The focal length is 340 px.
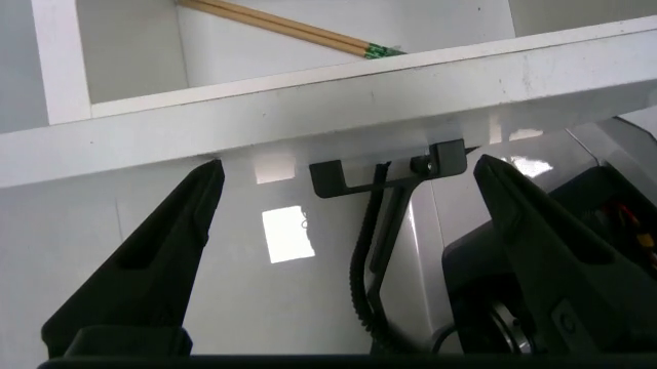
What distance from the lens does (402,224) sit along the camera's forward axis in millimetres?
418

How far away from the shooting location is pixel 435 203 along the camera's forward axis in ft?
1.361

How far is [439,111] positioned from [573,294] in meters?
0.069

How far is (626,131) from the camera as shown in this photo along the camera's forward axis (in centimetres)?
41.8

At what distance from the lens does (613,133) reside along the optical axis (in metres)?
0.420

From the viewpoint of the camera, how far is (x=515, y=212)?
100 millimetres

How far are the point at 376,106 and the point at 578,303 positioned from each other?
0.081 meters

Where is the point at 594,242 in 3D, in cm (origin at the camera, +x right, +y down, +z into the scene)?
(6.8, 1.3, 8.5)

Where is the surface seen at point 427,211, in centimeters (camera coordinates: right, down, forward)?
(12.4, 2.7, 41.7)

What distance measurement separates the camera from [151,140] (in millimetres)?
120

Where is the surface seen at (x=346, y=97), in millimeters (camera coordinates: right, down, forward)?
(7, -32, 118)

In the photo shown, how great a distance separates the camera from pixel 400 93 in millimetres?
119

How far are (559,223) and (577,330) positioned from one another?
0.090ft

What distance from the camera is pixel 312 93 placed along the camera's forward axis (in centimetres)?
11.9

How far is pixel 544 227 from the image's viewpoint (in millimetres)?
89
